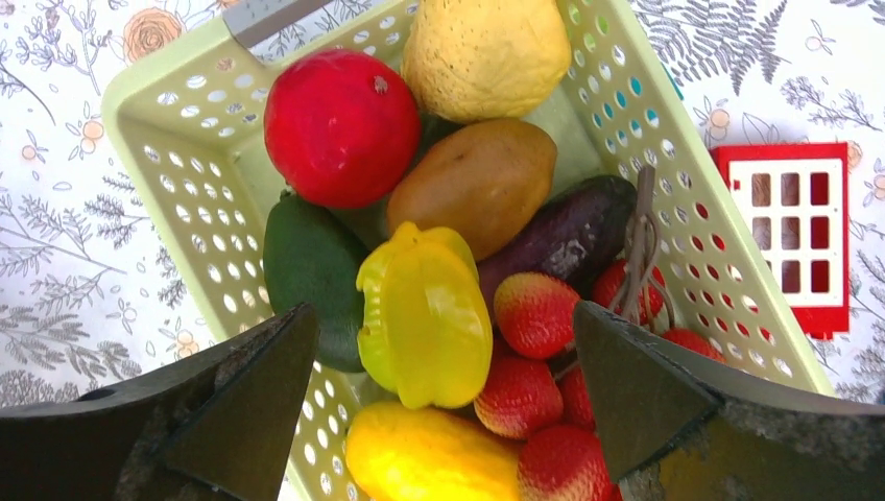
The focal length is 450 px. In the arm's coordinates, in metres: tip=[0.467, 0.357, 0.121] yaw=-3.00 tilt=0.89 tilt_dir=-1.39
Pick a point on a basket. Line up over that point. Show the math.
Basket: at (183, 106)
Spot straight below the gripper: (447, 305)
Error right in the image: about -0.122 m
Error up in the image: about 0.088 m
Image right, in the arm's axes = (cos(yaw), sin(yaw)) = (cos(-3.00), sin(-3.00)) = (-0.990, -0.141)
Image up, in the arm's axes = (-sin(yaw), cos(yaw)) = (0.141, -0.990)
Move = error right * image right + error up * image up = -0.122 * (-0.990, -0.141) + 0.088 * (0.141, -0.990) = (0.133, -0.070) m
Target = tip + move = (0.467, 0.357) + (0.133, -0.070) = (0.600, 0.287) m
Distance to move = sqrt(0.133^2 + (-0.070)^2) = 0.150 m
Lined up before the move (within 0.02 m)? 0.150 >= 0.02, so no
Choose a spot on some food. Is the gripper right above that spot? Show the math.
Food: at (474, 190)
Spot straight below the gripper: (447, 305)
Error right in the image: about 0.011 m
Error up in the image: about 0.048 m
Image right, in the arm's axes = (cos(yaw), sin(yaw)) = (cos(-3.00), sin(-3.00)) = (-0.990, -0.141)
Image up, in the arm's axes = (-sin(yaw), cos(yaw)) = (0.141, -0.990)
Move = error right * image right + error up * image up = 0.011 * (-0.990, -0.141) + 0.048 * (0.141, -0.990) = (-0.004, -0.049) m
Target = tip + move = (0.467, 0.357) + (-0.004, -0.049) = (0.463, 0.308) m
Distance to move = sqrt((-0.004)^2 + (-0.049)^2) = 0.049 m
Lined up (within 0.02 m)? 0.049 >= 0.02, so no
